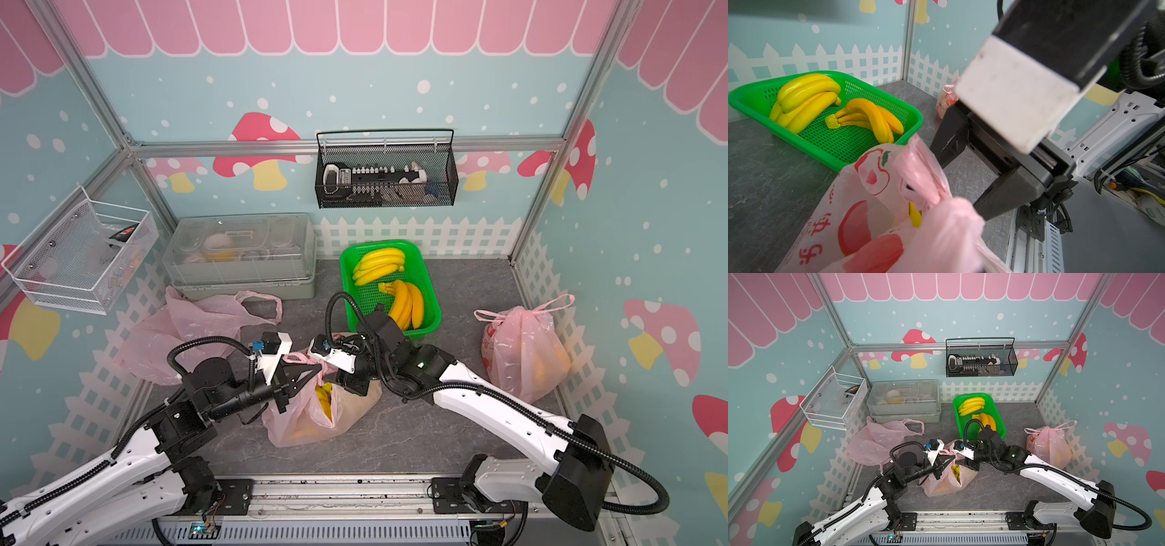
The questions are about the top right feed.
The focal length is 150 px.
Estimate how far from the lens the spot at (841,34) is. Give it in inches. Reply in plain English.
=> From the lens, the spot at (841,34) is about 21.3 in away.
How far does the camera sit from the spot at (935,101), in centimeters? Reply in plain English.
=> The spot at (935,101) sits 76.7 cm from the camera.
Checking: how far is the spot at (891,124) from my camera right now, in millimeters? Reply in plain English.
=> From the lens, the spot at (891,124) is about 447 mm away.
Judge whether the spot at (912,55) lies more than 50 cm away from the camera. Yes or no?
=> Yes
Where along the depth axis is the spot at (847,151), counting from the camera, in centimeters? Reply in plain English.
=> In camera coordinates, the spot at (847,151) has a depth of 40.4 cm.
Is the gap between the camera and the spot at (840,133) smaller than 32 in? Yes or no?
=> Yes
